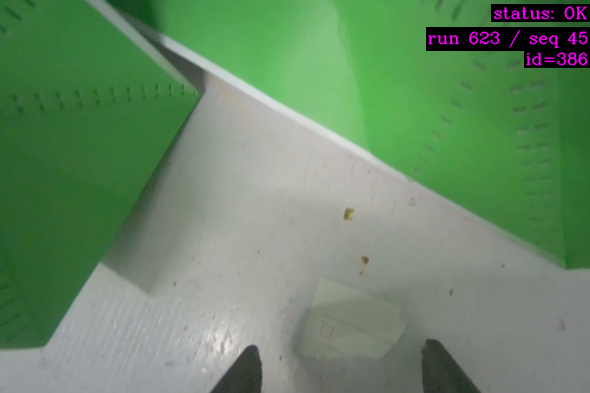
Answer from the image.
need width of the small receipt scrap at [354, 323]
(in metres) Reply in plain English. Edge to edge, the small receipt scrap at [354, 323] spans 0.033 meters.
